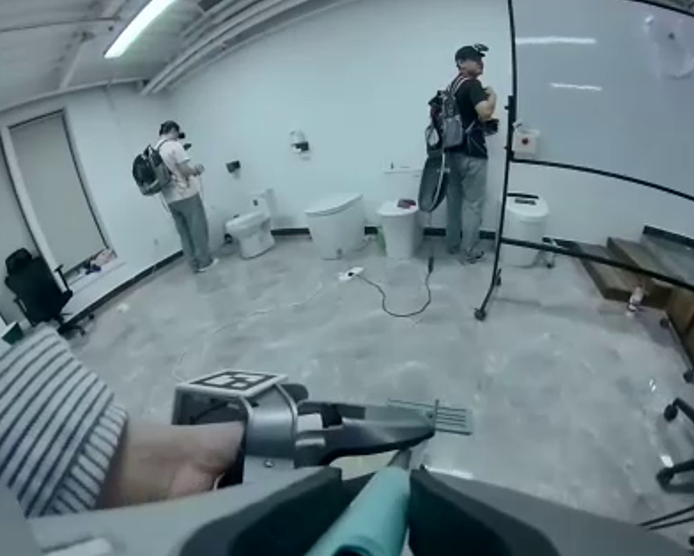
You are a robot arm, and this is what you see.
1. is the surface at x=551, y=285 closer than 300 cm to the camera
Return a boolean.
True
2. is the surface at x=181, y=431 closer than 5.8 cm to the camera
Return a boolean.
False
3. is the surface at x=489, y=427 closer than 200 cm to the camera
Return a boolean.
True
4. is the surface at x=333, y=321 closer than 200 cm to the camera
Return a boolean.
True
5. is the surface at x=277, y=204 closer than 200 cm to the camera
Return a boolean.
False
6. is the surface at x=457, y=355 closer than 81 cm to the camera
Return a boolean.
False
